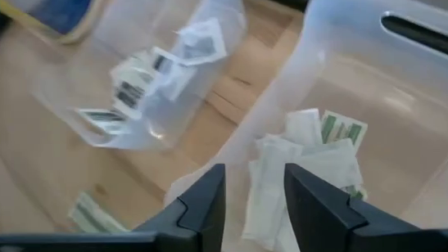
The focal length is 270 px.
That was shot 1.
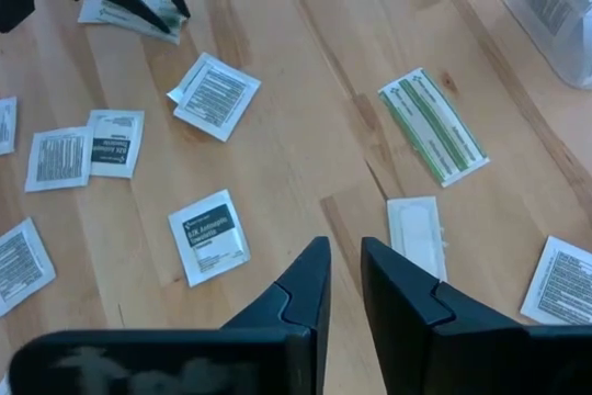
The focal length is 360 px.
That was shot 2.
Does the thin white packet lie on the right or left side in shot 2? Left.
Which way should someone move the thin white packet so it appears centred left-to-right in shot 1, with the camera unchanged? Left.
